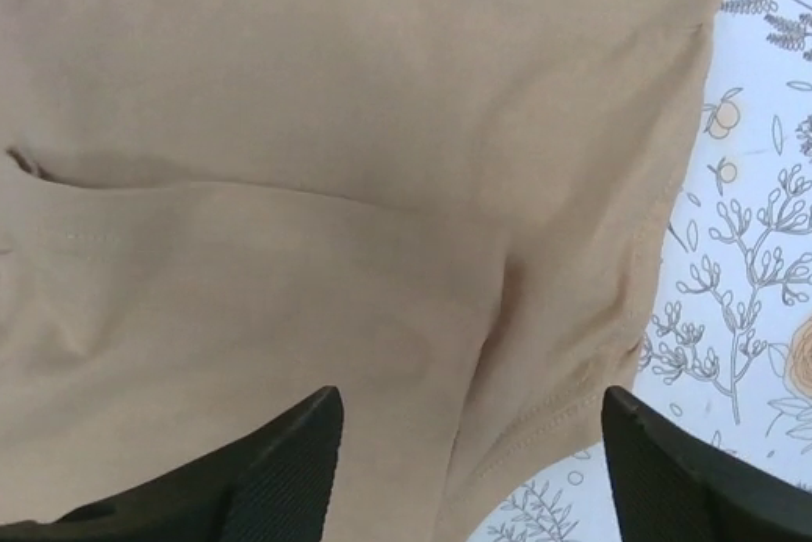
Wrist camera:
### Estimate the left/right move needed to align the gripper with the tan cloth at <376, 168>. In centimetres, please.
Close to 3.3 cm left.

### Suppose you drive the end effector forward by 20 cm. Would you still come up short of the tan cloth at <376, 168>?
no

